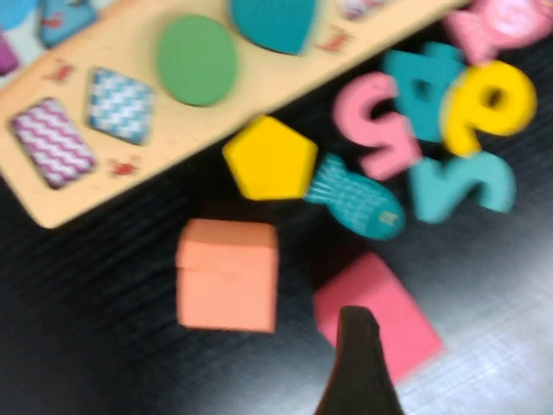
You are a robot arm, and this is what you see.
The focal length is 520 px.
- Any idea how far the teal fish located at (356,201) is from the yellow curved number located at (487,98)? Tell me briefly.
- Somewhere around 7.1 cm.
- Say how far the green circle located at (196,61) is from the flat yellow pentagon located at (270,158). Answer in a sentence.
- It's about 5.0 cm.
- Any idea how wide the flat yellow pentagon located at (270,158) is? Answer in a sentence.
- My estimate is 3.9 cm.
